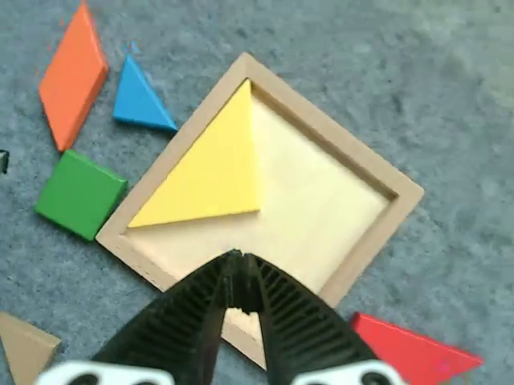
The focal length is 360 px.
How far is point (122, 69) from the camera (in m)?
0.185
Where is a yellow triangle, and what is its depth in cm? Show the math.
Location: (213, 172)
Endpoints: (187, 152), (259, 210)
Size in the image = √((259 - 187)² + (210 - 152)²) = 92 px
Real size ≈ 4.6 cm
Depth = focal length × real size / size in the image = 360 × 4.6 / 92 = 18.0 cm
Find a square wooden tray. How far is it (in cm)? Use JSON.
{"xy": [329, 132], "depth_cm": 18.4}
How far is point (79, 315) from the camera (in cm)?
18.9
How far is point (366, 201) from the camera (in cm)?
19.0
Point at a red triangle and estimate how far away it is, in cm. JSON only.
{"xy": [409, 354], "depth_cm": 18.2}
